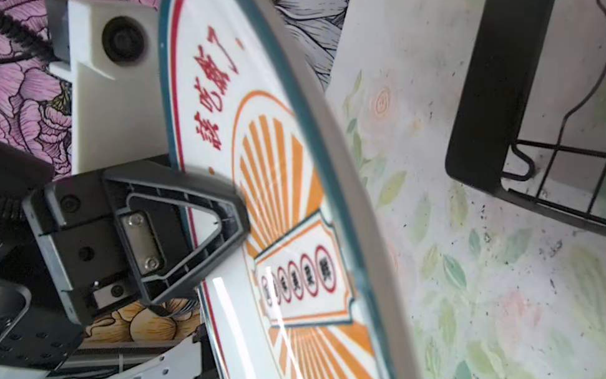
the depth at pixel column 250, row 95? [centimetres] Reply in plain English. 13.0 centimetres.
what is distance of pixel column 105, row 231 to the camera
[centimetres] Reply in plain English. 22.1 centimetres, roughly.
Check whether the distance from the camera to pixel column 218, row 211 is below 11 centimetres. No.
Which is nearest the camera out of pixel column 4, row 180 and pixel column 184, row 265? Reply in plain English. That would be pixel column 184, row 265.
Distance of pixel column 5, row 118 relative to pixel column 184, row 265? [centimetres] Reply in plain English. The distance is about 53.9 centimetres.
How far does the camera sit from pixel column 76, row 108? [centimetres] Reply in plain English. That's 22.9 centimetres.
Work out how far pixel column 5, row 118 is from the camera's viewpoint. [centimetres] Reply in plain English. About 63.0 centimetres from the camera.
